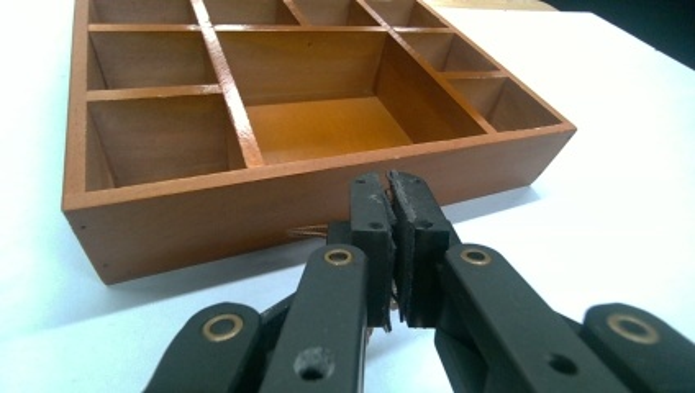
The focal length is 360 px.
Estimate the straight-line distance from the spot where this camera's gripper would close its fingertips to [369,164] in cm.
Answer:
5.0

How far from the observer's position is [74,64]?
164mm

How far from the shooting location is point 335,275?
6.8 cm

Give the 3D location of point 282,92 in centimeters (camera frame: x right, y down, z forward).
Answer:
(-4.7, -7.5, 25.6)

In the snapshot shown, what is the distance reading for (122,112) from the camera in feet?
0.519

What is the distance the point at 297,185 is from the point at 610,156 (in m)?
0.284

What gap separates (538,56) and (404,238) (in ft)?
1.427

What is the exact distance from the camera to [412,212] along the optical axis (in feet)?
0.286

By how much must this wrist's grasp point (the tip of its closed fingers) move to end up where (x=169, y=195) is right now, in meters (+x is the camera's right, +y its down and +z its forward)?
(-0.073, -0.002, 0.014)

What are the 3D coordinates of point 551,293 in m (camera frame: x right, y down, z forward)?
(0.109, 0.052, 0.189)

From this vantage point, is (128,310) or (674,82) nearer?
(128,310)

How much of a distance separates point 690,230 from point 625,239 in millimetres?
65

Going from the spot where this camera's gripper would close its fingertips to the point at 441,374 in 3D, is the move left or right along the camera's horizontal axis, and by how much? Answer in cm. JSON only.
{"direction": "right", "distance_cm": 3.0}

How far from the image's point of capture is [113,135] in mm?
164

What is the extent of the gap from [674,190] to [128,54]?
1.306ft

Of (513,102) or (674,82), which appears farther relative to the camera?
(674,82)

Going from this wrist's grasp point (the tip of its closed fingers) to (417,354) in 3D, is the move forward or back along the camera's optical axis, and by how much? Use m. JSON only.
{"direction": "forward", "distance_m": 0.042}

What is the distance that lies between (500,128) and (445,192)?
8.9 centimetres

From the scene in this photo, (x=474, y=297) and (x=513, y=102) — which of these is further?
(x=513, y=102)

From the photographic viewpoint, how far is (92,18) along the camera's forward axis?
0.677 feet

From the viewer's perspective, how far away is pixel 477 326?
0.060 metres

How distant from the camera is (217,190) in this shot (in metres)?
0.133

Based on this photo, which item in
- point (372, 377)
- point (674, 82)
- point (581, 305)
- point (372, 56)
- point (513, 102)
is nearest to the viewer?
point (372, 377)

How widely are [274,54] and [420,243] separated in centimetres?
19.7

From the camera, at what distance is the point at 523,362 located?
49 mm

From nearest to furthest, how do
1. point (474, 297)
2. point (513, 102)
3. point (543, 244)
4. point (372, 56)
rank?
1. point (474, 297)
2. point (543, 244)
3. point (513, 102)
4. point (372, 56)

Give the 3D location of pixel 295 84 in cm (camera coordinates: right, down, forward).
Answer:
(-3.7, -8.1, 25.5)
